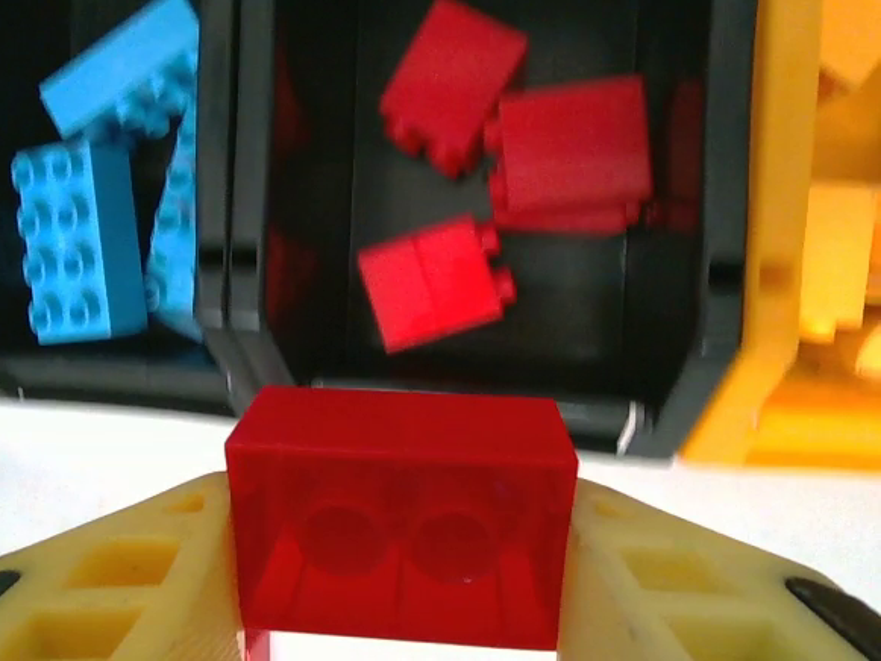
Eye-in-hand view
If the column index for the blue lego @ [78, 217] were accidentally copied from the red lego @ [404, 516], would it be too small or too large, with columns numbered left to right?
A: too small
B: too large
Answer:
B: too large
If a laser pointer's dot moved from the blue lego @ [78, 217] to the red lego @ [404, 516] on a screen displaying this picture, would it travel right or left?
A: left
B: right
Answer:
B: right
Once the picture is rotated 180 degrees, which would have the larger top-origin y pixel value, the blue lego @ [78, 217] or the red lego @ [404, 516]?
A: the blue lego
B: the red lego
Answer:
A: the blue lego
